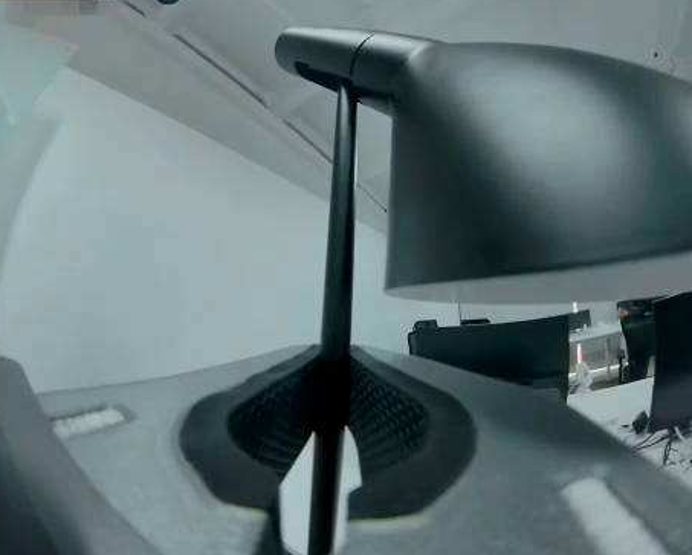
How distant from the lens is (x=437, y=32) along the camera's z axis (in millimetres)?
1237

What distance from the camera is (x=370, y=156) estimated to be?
2.941m

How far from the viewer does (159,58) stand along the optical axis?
97.8 centimetres

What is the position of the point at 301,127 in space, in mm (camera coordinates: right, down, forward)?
(-522, -1785, 2357)

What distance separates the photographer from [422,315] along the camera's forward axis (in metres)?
4.011

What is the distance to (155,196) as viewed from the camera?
1.061 m

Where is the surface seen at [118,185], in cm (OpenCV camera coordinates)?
(-128.1, -45.8, 87.9)

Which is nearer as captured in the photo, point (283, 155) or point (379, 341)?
point (283, 155)

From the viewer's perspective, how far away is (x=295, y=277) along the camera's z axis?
6.362ft

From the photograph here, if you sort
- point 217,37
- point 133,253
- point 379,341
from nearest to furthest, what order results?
point 133,253 → point 217,37 → point 379,341

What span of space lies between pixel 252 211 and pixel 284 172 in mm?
681

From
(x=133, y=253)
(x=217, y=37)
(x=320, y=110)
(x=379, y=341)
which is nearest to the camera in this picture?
(x=133, y=253)

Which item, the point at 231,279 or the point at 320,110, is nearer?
the point at 231,279

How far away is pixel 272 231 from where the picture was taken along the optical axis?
1.824 metres

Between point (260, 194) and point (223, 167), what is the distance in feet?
1.253

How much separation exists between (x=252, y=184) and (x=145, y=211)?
0.903 m

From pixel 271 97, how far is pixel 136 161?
1.694m

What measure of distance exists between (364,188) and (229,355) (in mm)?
3204

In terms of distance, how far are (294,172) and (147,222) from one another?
1562 millimetres

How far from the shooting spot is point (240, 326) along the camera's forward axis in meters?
1.449

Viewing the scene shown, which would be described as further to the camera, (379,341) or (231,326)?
(379,341)

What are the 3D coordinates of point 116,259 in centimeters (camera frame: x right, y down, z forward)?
(-118.0, -4.1, 88.0)

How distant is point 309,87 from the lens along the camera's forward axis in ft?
5.993
